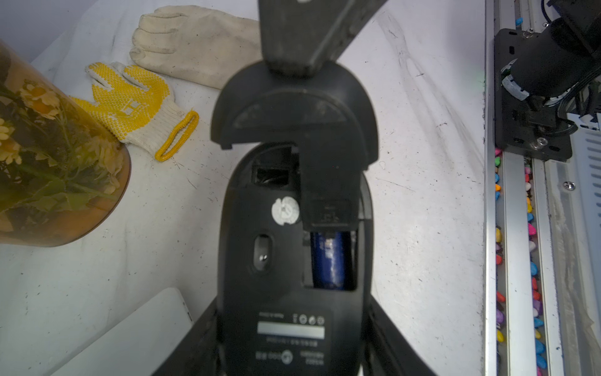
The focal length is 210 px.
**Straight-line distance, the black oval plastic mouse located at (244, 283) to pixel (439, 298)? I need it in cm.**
20.7 centimetres

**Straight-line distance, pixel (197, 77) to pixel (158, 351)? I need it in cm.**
31.6 centimetres

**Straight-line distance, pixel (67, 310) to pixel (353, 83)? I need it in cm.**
32.3 centimetres

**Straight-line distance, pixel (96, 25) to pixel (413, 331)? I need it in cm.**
65.7 centimetres

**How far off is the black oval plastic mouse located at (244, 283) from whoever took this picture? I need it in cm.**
7.4 centimetres

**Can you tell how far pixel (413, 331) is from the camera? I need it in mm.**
188 millimetres

